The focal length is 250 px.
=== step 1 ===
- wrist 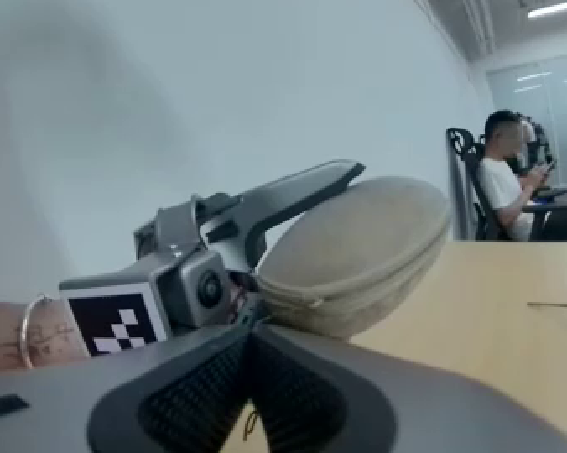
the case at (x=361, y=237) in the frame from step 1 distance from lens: 120 mm
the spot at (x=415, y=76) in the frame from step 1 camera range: 1057 mm
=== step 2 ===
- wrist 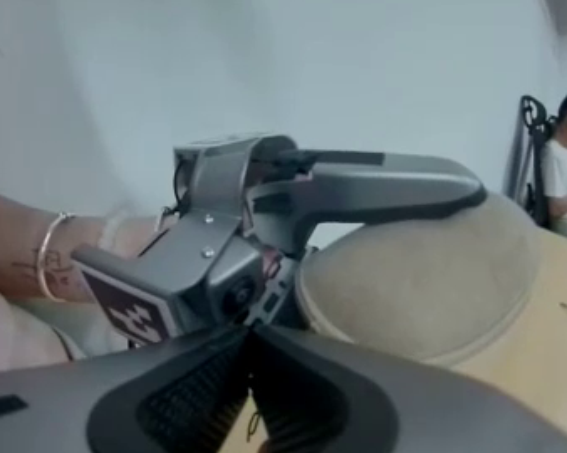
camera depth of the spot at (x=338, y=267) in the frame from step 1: 113 mm
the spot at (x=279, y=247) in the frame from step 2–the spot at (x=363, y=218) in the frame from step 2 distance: 48 mm
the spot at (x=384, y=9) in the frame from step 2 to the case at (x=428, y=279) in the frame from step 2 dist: 498 mm
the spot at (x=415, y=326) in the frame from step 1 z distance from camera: 462 mm
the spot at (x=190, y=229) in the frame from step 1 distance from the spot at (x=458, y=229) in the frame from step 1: 1858 mm
